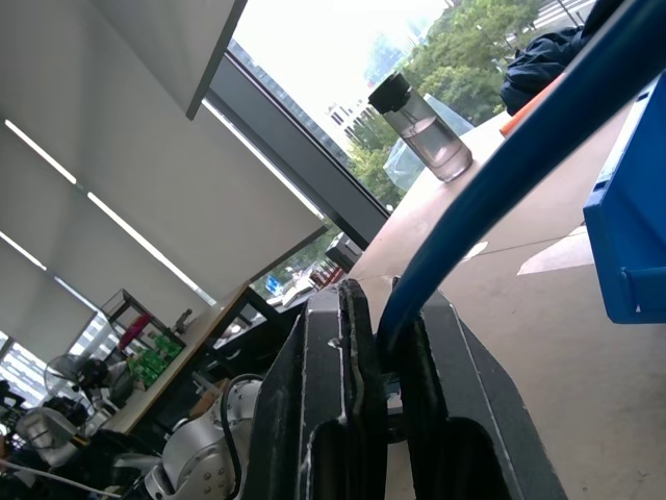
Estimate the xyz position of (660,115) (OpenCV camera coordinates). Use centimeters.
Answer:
(19.6, -8.0, 23.9)

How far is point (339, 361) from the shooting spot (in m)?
0.067

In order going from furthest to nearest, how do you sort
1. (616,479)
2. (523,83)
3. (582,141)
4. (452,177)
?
1. (452,177)
2. (523,83)
3. (616,479)
4. (582,141)

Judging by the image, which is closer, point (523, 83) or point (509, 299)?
point (509, 299)

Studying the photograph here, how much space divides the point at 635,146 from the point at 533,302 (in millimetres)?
138

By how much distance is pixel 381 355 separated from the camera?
0.074m

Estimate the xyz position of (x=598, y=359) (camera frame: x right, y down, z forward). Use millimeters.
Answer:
(160, 65, 240)

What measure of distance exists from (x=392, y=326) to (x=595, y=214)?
0.184 meters

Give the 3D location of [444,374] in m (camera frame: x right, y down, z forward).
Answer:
(0.018, 0.019, 0.063)

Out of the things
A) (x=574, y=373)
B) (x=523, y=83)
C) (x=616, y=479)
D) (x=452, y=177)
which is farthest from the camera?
(x=452, y=177)

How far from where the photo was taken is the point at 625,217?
0.689ft

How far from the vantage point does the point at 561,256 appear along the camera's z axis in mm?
329

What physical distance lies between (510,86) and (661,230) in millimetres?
413

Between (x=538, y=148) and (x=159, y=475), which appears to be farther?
(x=159, y=475)

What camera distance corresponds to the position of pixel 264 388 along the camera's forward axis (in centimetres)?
6.6

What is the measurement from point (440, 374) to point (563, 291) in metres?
0.286

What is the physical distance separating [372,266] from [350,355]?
63.1 cm

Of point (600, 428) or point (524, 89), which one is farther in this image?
point (524, 89)

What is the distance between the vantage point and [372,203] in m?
1.292

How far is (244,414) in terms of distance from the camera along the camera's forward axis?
0.355 m

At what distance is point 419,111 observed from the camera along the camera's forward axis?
0.646m

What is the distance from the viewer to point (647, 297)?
196 millimetres

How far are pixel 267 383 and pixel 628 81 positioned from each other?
0.061 meters
